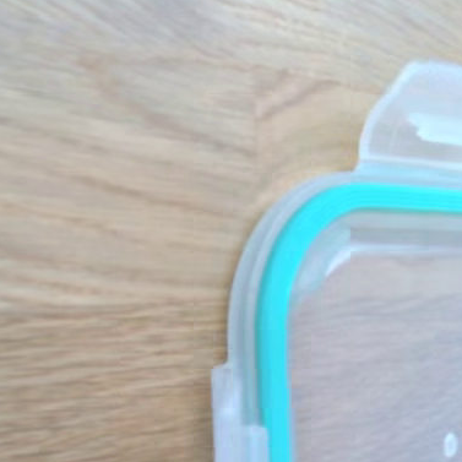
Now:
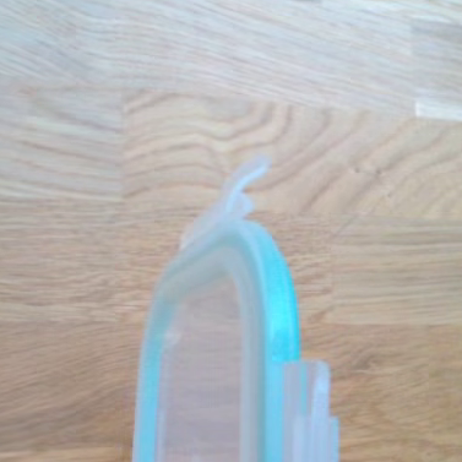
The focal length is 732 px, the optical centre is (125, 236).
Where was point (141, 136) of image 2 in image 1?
[284, 164]
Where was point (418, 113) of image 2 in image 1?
out of view
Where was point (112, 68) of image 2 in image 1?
[238, 23]
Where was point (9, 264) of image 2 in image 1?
[63, 461]
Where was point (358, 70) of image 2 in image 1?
out of view
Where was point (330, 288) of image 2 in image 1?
out of view
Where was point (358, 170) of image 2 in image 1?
out of view
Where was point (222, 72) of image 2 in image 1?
[392, 46]
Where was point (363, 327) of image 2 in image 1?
out of view
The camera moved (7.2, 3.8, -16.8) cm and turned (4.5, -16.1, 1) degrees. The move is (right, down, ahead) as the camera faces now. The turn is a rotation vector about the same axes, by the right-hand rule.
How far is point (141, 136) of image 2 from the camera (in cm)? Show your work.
Same point in image 1: (284, 164)
Lens distortion: small
With the camera's turn undone = (284, 164) rotated by (-4.5, 16.1, -1) degrees = (518, 212)
Parallax in x = 518 − 141 = 377 px
Pixels from centre = 518 − 125 = 393 px
Depth = (focal length × move right − pixels from centre × move ahead) / parallax = (732 × 7.2 − 393 × (-16.8)) / 377 = (5270.4 − (-6602.4)) / 377 = 11872.8 / 377 = 31.5 cm
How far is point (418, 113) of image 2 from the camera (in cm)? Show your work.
Same point in image 1: out of view, so can't triangulate
Depth by eye ≈ 36.0 cm
